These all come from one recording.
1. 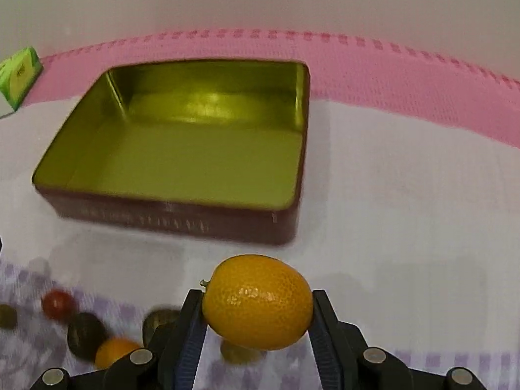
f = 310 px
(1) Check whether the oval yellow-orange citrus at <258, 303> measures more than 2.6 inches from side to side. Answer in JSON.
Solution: {"value": false}
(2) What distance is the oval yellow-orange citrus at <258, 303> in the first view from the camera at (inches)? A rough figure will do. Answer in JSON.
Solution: {"value_in": 4}
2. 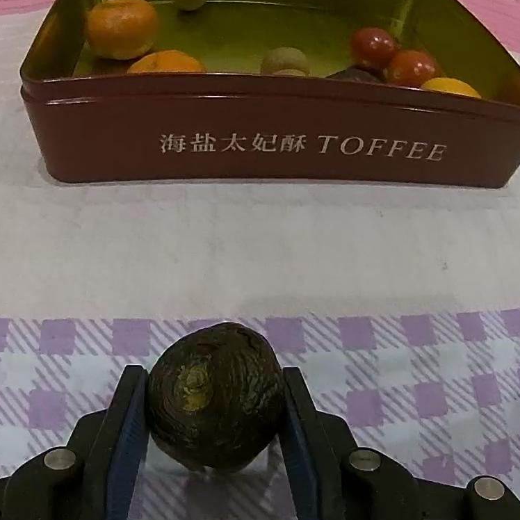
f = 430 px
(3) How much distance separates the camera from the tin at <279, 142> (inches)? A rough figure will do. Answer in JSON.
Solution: {"value_in": 6}
